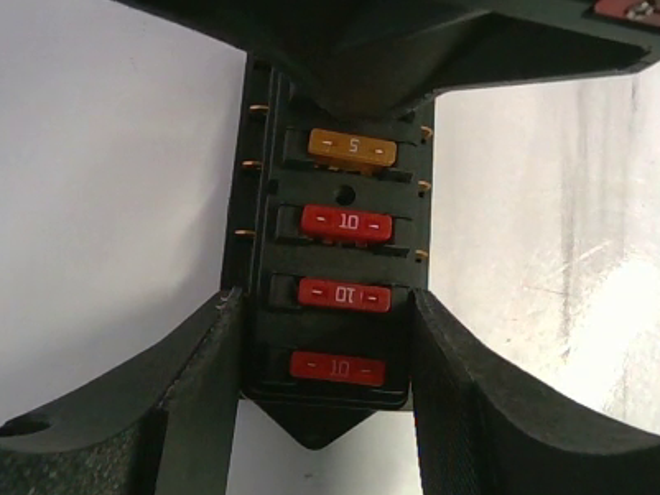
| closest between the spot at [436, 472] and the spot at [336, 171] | The spot at [436, 472]. |
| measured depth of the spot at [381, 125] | 5.9 in. |
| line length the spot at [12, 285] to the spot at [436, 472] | 4.5 in. |
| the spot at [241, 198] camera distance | 6.2 in. |
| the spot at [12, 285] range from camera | 6.3 in. |
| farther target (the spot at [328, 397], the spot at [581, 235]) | The spot at [581, 235]. |
